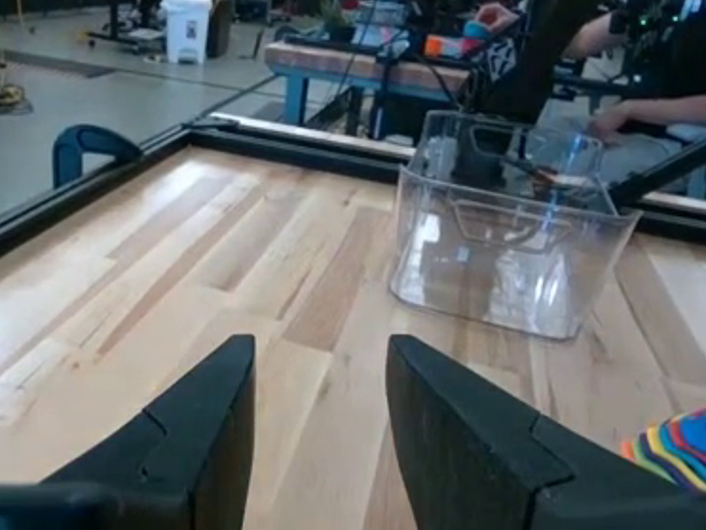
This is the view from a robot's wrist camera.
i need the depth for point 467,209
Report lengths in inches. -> ~17.9 inches.
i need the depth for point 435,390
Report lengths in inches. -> ~3.4 inches.
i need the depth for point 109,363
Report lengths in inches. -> ~14.5 inches.
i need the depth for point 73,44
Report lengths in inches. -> ~187.9 inches.
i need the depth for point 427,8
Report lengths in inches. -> ~67.7 inches.
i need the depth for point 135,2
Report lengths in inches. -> ~195.0 inches.
